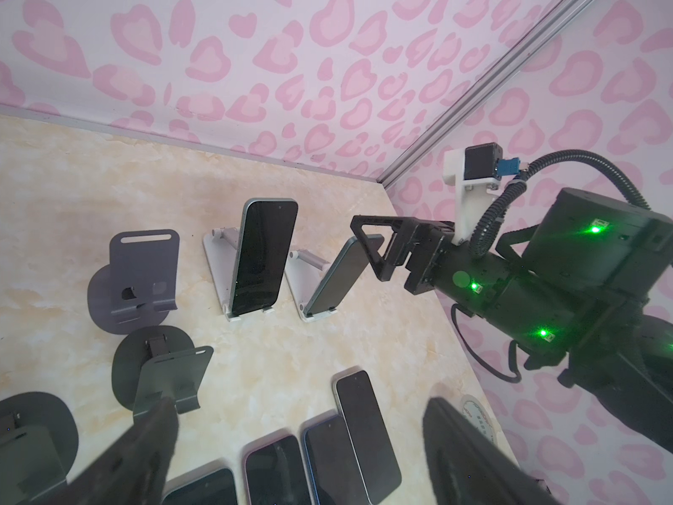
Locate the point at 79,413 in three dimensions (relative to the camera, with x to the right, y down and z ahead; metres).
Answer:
(-0.235, 0.138, 0.230)

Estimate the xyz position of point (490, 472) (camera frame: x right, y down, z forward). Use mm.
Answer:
(35, 48, 70)

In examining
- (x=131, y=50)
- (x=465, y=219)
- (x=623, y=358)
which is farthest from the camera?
(x=131, y=50)

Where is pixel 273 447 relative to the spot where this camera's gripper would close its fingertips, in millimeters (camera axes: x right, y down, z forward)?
(-62, 161, 224)

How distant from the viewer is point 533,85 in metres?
0.615

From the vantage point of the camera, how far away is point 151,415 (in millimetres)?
75

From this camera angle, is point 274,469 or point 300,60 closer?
point 274,469

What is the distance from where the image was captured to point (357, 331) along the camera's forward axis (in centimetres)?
49.9

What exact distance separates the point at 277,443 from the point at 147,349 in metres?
0.179

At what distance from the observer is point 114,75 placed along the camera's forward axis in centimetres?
34.2

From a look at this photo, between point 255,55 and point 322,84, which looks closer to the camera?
point 255,55

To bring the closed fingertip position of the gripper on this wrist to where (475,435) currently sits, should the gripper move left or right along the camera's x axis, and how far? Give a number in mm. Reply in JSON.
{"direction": "right", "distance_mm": 48}

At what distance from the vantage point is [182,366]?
9.14 inches

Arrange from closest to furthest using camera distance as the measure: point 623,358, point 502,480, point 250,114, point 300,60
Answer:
1. point 502,480
2. point 623,358
3. point 300,60
4. point 250,114

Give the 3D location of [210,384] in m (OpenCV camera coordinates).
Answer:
(-0.148, 0.143, 0.313)

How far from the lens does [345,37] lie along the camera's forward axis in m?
0.445

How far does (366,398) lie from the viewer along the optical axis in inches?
17.12

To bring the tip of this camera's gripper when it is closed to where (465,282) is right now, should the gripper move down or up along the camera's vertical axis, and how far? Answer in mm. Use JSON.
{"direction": "up", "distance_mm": 24}

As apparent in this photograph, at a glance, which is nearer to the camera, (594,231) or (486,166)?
(594,231)

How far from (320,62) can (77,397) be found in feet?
1.713

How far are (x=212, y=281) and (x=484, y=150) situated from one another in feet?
1.114

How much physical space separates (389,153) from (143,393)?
2.351ft

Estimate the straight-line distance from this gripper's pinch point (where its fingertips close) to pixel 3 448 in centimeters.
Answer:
18.4

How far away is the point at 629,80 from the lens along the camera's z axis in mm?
530

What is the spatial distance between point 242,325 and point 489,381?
62.0 cm

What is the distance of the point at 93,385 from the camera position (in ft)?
0.799

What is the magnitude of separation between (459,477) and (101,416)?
31.0 cm
